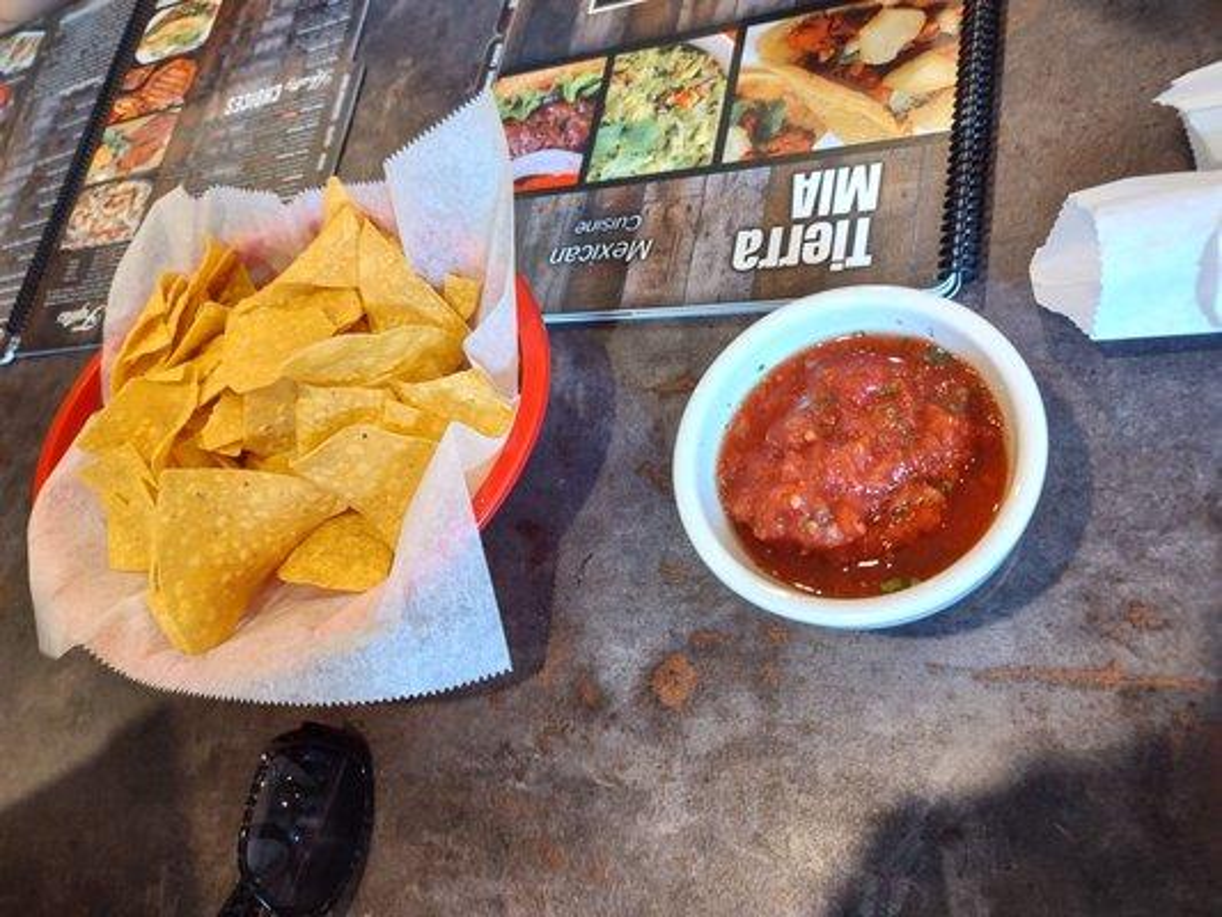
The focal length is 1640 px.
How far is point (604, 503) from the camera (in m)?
0.665
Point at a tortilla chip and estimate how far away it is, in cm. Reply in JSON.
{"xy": [223, 546], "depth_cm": 63.8}
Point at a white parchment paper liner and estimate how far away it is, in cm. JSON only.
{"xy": [439, 521], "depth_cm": 61.2}
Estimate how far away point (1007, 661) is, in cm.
57.4
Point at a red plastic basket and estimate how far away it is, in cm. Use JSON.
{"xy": [484, 494], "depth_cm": 63.3}
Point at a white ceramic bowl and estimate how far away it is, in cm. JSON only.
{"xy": [821, 328], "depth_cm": 59.8}
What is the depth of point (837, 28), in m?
0.715
